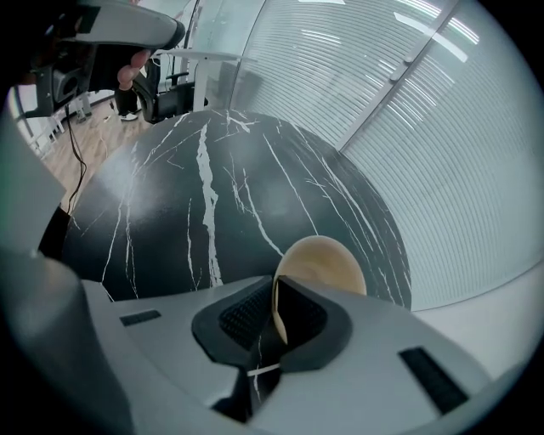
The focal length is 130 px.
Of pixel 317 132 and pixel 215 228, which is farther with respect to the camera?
pixel 317 132

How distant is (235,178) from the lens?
190mm

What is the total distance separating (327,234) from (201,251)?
188 mm

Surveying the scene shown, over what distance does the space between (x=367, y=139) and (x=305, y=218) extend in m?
0.536

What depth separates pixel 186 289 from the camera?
0.101 metres

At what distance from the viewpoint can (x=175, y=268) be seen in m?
0.105

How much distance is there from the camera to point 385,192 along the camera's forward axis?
45.6cm

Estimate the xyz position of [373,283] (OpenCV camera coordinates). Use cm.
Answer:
(19.1, 13.2, 19.1)

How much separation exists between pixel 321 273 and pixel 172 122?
40.5cm

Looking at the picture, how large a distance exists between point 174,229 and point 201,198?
0.052 metres

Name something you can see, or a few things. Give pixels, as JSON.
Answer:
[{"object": "blind-covered glass wall", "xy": [426, 110]}]

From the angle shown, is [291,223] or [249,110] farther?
[249,110]

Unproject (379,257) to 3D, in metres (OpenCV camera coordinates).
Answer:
(0.239, 0.098, 0.233)

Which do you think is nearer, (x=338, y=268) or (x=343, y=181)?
(x=338, y=268)

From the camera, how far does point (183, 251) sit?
0.382ft

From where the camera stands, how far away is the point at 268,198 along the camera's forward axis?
7.67 inches

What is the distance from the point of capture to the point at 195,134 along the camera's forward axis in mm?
209

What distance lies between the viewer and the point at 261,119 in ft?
1.139
